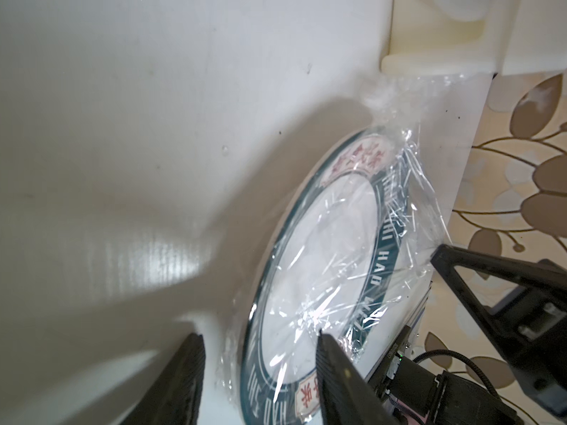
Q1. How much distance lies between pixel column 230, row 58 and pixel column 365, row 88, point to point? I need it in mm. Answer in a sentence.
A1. The Euclidean distance from pixel column 230, row 58 to pixel column 365, row 88 measures 91 millimeters.

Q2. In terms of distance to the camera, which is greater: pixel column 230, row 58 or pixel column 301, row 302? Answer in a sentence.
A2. Of pixel column 230, row 58 and pixel column 301, row 302, the more remote from the camera is pixel column 301, row 302.

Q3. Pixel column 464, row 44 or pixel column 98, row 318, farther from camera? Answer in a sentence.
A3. In terms of distance to the camera, between pixel column 464, row 44 and pixel column 98, row 318 the larger belongs to pixel column 464, row 44.

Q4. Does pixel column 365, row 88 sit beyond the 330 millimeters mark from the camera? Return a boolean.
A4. false

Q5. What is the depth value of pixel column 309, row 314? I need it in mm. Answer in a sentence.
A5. The range from the camera to pixel column 309, row 314 is 155 millimeters.

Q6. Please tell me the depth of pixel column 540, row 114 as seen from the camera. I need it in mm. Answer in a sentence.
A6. The camera's distance to pixel column 540, row 114 comes out to 514 millimeters.

